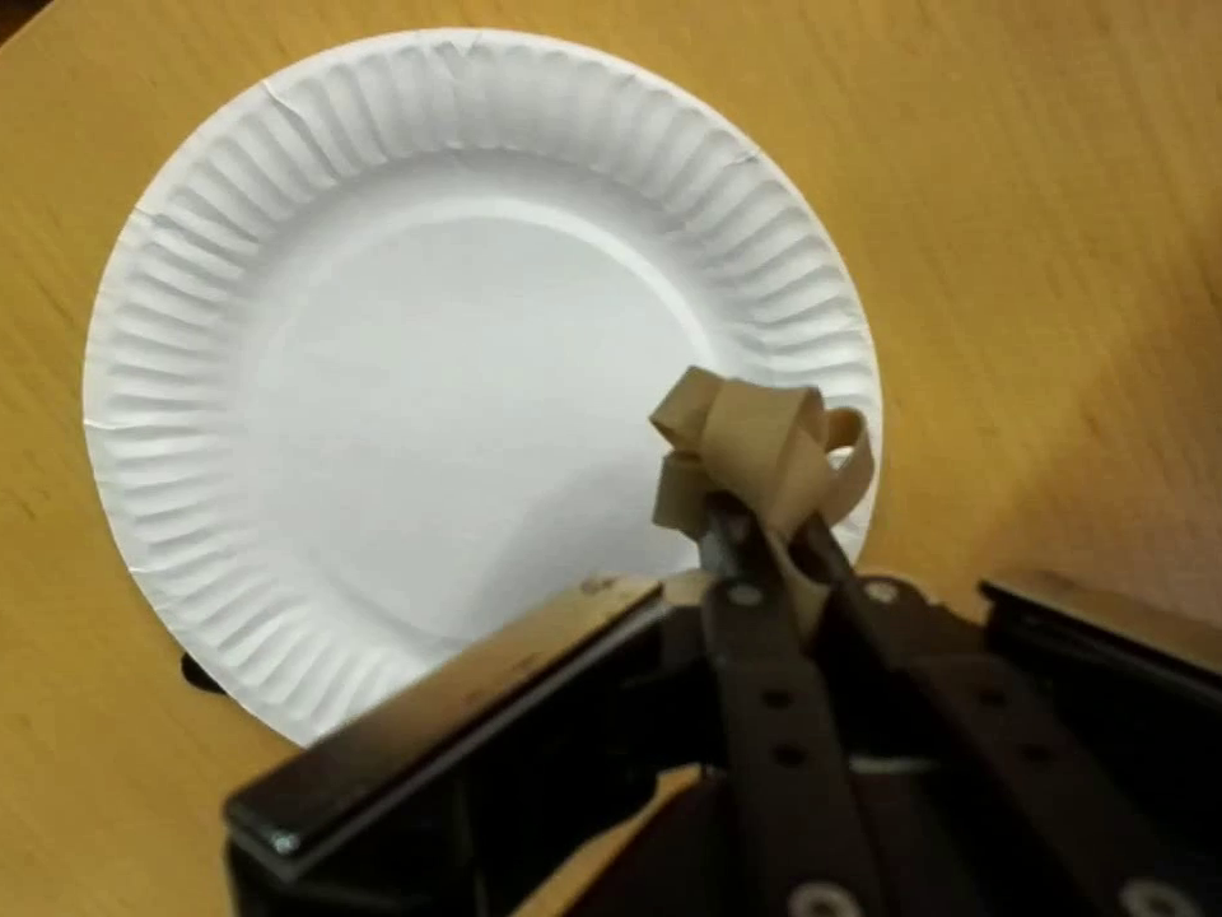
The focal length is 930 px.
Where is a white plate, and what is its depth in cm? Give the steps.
Pixel: (466, 231)
Endpoints: (101, 495), (786, 179)
Span in pixels = √((786 − 101)² + (495 − 179)²) = 754 px
Physical span ≈ 21.1 cm
Distance = focal length × physical span ÷ span in pixels = 930 × 21.1 ÷ 754 = 26.0 cm
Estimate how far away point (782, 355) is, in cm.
25.8
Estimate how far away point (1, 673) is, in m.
0.311
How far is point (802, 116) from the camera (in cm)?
24.4
